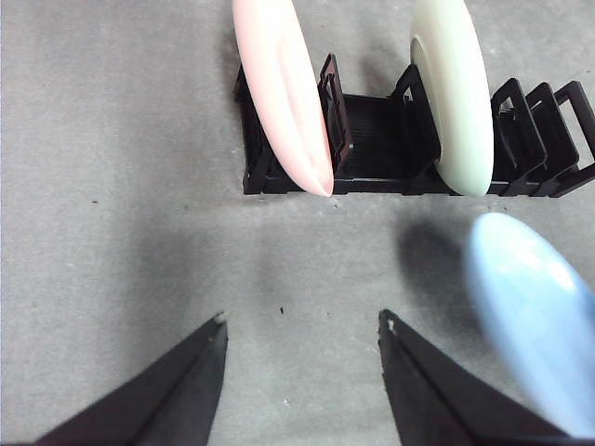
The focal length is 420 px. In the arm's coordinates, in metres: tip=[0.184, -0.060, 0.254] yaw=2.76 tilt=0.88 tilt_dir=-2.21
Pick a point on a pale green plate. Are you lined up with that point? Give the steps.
Pale green plate: at (453, 93)
Going straight down, the gripper lands at: (216, 401)
Gap right in the image ≈ 0.141 m
Gap up in the image ≈ 0.203 m
Image right, in the arm's axes = (cos(yaw), sin(yaw)) = (cos(2.76), sin(2.76)) = (-0.928, 0.372)
Image up, in the arm's axes = (-sin(yaw), cos(yaw)) = (-0.372, -0.928)
Move = gap right × image right + gap up × image up = 0.141 × (-0.928, 0.372) + 0.203 × (-0.372, -0.928) = (-0.206, -0.136) m
Target = tip + move = (0.184, -0.060) + (-0.206, -0.136) = (-0.022, -0.196) m
Length of the move = √((-0.206)² + (-0.136)²) = 0.247 m
Lined up (within 0.02 m)? 0.247 ≥ 0.02, so no
